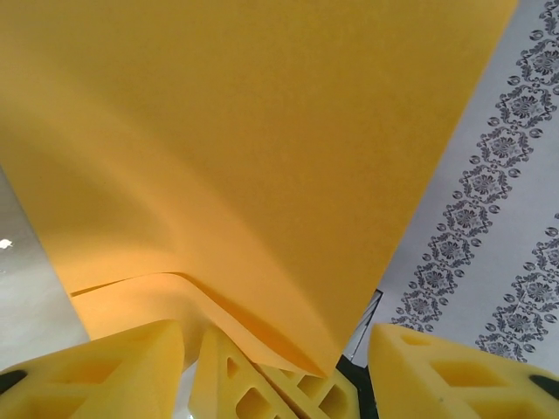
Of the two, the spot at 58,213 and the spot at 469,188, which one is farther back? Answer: the spot at 469,188
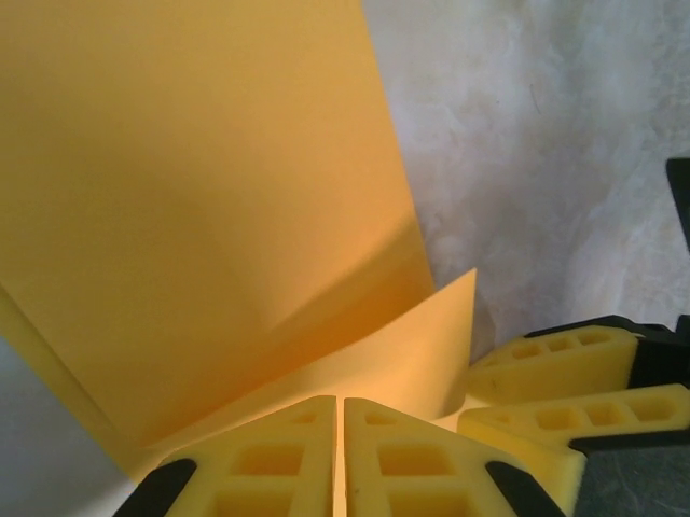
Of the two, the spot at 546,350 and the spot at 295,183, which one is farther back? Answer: the spot at 546,350
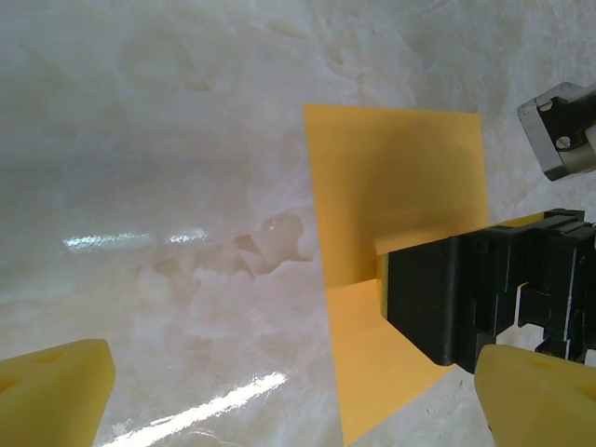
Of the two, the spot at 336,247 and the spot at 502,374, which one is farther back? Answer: the spot at 336,247
